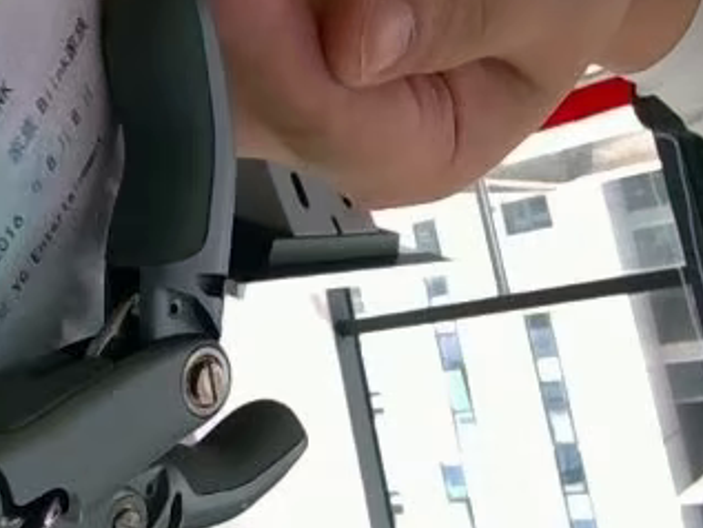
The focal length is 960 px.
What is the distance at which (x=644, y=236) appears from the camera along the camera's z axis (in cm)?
371.0

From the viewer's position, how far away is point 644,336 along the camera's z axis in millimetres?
3711

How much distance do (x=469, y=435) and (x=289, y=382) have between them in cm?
76.0

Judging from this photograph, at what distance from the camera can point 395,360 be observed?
163.35 inches

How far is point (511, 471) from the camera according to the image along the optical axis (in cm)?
392.0

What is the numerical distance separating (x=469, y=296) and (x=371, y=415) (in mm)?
651

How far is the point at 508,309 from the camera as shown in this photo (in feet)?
12.760

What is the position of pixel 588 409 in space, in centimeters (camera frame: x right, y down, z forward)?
(82.7, 51.8, 379.8)

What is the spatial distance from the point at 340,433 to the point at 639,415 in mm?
1081

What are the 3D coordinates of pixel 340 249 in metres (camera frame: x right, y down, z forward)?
(-0.018, -0.019, 1.236)

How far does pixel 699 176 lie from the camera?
3.477 metres

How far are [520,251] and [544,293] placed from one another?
209mm

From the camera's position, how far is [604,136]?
380.8 cm

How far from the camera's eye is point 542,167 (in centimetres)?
391.2
